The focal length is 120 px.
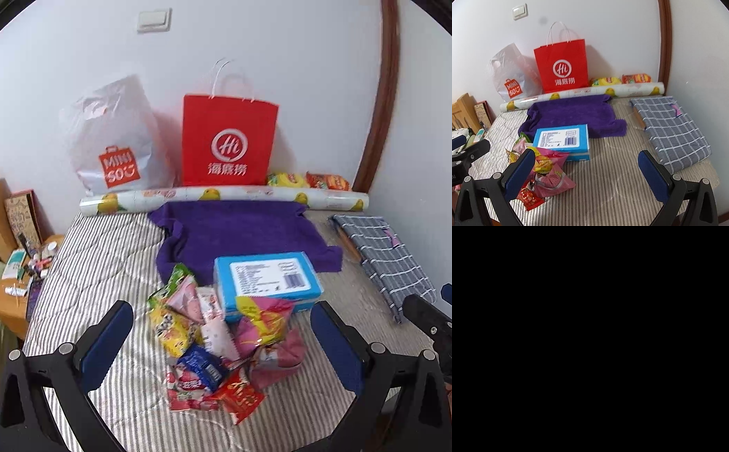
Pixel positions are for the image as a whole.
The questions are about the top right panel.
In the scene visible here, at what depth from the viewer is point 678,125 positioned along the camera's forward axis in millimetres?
362

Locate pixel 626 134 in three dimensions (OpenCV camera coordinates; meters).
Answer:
(0.123, 0.070, 0.391)

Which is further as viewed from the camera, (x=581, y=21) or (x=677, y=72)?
(x=677, y=72)

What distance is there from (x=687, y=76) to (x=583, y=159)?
0.632m

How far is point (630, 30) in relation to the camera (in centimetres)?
53.0

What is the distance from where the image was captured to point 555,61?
493mm

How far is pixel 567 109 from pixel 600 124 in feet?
0.582

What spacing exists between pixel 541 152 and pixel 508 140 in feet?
0.785

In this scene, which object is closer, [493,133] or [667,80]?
[493,133]

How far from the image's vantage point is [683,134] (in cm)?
32.5

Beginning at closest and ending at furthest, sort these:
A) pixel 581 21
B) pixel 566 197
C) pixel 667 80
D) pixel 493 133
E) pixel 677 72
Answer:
pixel 566 197 → pixel 493 133 → pixel 581 21 → pixel 677 72 → pixel 667 80

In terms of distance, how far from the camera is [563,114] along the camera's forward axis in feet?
1.614

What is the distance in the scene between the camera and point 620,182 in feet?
0.855

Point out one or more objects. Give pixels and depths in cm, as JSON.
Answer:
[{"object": "blue box", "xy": [562, 140], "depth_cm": 30.9}, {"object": "folded checked cloth", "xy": [671, 127], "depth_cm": 35.9}]

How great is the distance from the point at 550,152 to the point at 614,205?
198 millimetres

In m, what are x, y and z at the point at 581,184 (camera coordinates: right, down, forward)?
(-0.022, 0.177, 0.265)

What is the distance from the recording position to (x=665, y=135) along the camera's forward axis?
327 millimetres

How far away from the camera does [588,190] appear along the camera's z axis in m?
0.250
